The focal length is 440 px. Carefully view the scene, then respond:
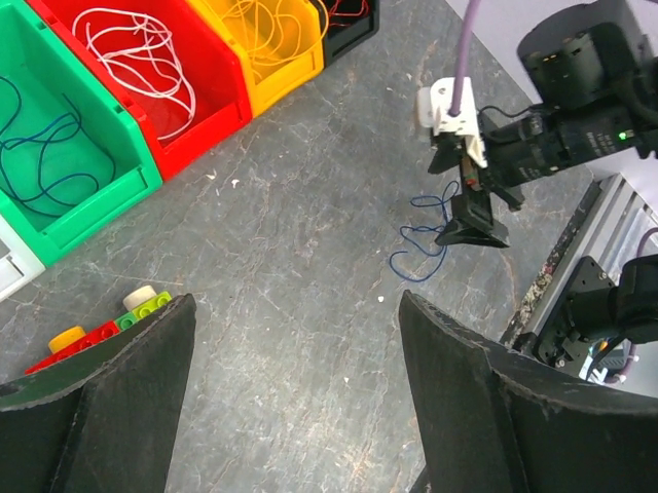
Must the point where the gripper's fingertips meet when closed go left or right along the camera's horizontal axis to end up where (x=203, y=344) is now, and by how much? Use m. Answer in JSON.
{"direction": "left", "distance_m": 0.105}

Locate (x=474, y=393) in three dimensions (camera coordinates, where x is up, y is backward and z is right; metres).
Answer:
(-0.029, -0.088, 0.028)

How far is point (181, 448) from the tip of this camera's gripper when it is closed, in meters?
0.291

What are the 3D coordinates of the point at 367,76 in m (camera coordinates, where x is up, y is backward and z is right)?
(0.226, -0.590, 0.050)

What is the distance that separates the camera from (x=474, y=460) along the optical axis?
0.088m

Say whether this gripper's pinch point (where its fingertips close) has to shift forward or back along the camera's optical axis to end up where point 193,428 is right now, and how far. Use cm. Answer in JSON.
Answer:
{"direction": "forward", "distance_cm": 22.8}

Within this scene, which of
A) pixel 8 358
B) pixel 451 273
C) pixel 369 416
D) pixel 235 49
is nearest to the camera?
pixel 8 358

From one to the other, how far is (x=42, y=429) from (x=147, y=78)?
18.00 inches

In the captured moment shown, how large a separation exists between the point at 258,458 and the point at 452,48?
0.628m

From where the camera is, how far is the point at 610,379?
618mm

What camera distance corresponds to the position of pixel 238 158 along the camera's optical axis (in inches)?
18.53

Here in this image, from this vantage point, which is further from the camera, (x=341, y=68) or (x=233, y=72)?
(x=341, y=68)

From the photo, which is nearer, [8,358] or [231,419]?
[8,358]

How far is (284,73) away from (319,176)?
11.8 centimetres

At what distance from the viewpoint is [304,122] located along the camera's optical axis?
0.523 metres

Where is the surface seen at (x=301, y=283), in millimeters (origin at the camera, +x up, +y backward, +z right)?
(-39, -462, -29)

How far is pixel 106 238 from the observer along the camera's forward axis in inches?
15.28

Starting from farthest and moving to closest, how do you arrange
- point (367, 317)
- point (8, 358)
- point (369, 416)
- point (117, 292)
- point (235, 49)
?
point (367, 317), point (369, 416), point (235, 49), point (117, 292), point (8, 358)

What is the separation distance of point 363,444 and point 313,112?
1.227 ft

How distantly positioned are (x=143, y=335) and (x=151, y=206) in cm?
34.1

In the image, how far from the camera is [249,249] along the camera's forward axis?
44.7cm

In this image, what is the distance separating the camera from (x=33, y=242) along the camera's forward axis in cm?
31.7

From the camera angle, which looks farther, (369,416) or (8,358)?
(369,416)

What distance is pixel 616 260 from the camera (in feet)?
2.321

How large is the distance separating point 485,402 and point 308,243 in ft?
1.315

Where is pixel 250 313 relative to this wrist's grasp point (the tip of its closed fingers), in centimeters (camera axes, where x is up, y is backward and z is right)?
(-4.6, -28.0, -6.6)

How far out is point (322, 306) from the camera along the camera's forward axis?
465mm
